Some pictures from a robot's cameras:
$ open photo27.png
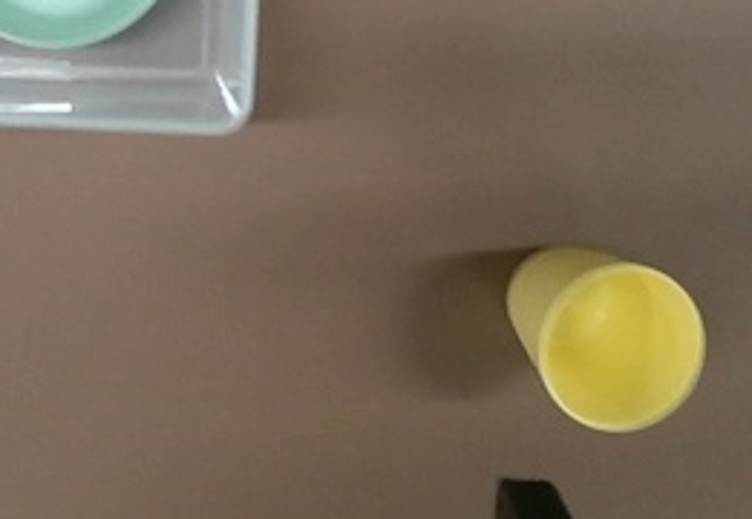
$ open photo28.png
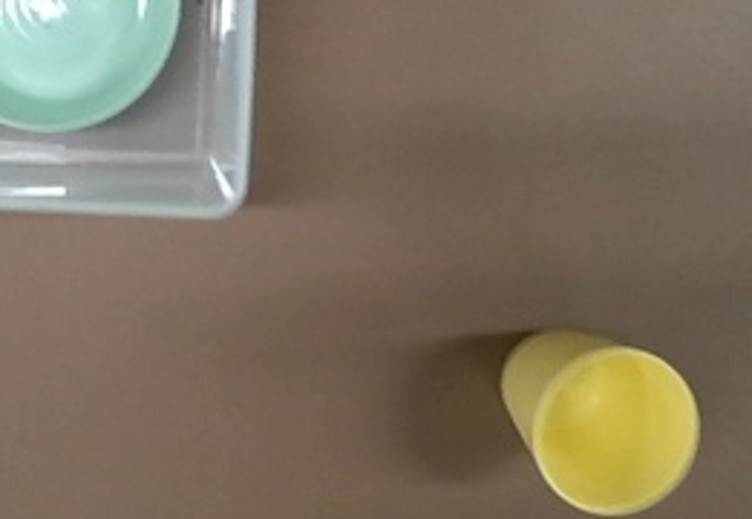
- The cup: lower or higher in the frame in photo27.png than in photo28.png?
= higher
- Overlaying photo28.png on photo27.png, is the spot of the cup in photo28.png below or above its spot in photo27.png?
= below
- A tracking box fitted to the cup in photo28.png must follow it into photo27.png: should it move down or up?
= up
